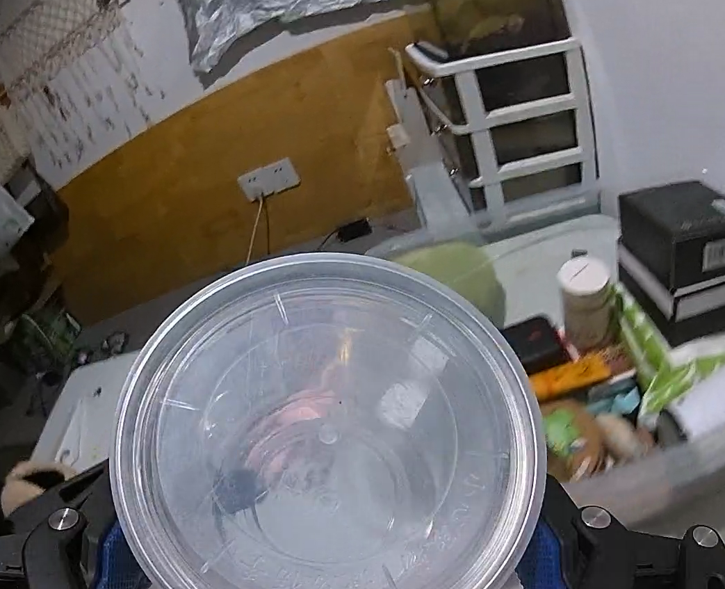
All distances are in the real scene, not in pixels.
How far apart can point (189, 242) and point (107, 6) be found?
74.0 centimetres

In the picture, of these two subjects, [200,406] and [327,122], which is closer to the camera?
[200,406]

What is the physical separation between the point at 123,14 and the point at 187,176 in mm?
504

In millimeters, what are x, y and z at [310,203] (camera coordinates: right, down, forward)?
(-147, -261, 1205)

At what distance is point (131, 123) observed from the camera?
3.157 ft

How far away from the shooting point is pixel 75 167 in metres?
0.98

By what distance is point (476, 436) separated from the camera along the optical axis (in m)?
0.08

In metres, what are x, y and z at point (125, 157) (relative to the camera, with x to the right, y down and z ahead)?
(-0.638, -0.384, 1.003)

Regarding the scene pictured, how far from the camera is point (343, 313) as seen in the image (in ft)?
0.29

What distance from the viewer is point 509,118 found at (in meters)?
0.60

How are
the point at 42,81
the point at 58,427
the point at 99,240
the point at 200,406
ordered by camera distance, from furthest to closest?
the point at 99,240 > the point at 42,81 > the point at 58,427 > the point at 200,406

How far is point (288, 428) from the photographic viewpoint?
0.283ft

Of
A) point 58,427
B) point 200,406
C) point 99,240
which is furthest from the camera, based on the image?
point 99,240

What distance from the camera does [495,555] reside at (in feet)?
0.23

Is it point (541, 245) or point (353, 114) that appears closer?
point (541, 245)

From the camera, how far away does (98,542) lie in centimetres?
6.1

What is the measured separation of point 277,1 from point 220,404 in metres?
1.11

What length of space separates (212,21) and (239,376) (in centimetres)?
111.0

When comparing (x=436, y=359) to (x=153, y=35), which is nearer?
(x=436, y=359)

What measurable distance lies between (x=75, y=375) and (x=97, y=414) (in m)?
0.15

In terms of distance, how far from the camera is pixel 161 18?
834 millimetres

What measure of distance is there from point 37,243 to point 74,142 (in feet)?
1.22

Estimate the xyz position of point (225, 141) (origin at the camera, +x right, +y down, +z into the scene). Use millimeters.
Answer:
(-359, -414, 1058)
